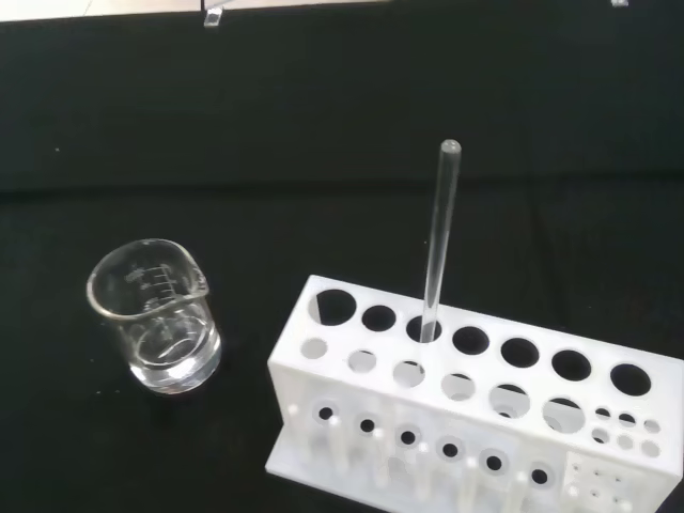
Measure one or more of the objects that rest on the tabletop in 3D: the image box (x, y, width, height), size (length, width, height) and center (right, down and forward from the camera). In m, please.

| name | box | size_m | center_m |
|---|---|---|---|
| glass beaker | [87, 239, 134, 155] | [0.069, 0.066, 0.097] | [-0.126, 0.045, 0.459] |

